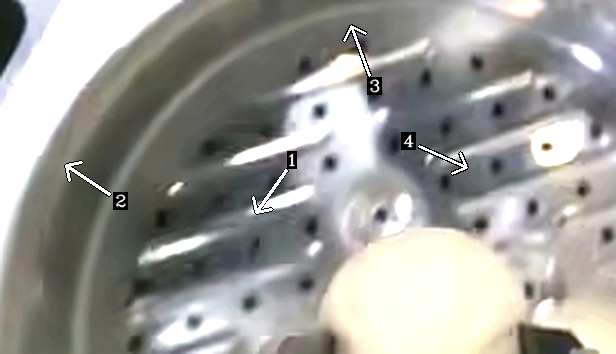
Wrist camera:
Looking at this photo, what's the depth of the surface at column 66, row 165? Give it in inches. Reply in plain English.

Roughly 10.7 in from the viewpoint.

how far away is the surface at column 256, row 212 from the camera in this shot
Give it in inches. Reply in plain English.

The camera is 13.0 in from the surface at column 256, row 212.

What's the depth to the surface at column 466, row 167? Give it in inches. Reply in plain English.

That's 13.1 in.

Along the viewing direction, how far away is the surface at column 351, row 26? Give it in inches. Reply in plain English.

Estimated at 12.8 in.

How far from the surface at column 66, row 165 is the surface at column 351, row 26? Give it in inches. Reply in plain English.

5.2 in

